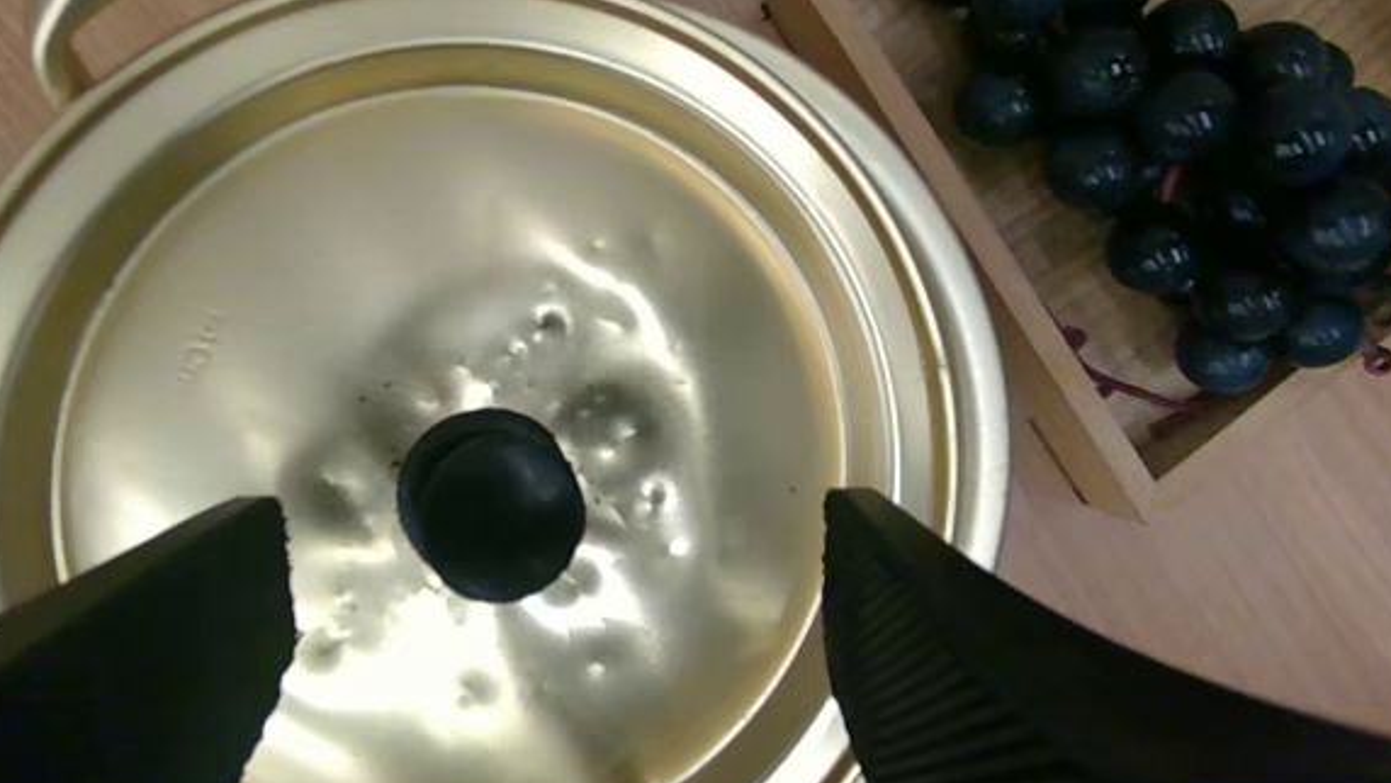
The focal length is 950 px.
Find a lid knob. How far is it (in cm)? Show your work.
Location: (490, 502)
Endpoints: (417, 550), (567, 460)
Span in pixels = √((567 − 417)² + (550 − 460)²) = 175 px
Actual span ≈ 2.5 cm
Distance = focal length × actual span / span in pixels = 950 × 2.5 / 175 = 13.6 cm
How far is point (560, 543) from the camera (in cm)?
13.5
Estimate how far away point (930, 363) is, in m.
0.176
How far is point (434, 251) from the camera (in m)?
0.159
